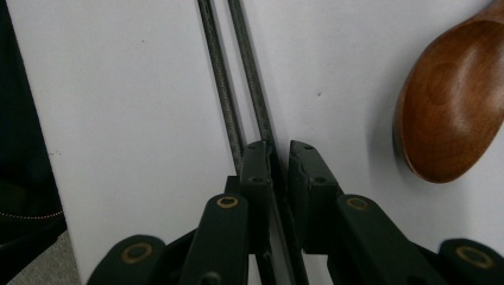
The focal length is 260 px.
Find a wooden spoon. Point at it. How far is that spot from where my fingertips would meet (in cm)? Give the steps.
Where the fingertips would meet: at (272, 157), depth ≈ 11.2 cm
Wooden spoon: at (451, 103), depth ≈ 10.4 cm
Ahead = object depth − fingertip depth = 10.4 − 11.2 = -0.8 cm
Right of the fingertips ≈ 7.2 cm
Down from the fingertips ≈ -2.2 cm
Distance = √(ahead² + right² + down²) = √((-0.8)² + 7.2² + (-2.2)²) = 7.6 cm
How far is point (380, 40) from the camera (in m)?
0.105
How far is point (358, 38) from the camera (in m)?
0.105
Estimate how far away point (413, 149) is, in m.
0.097
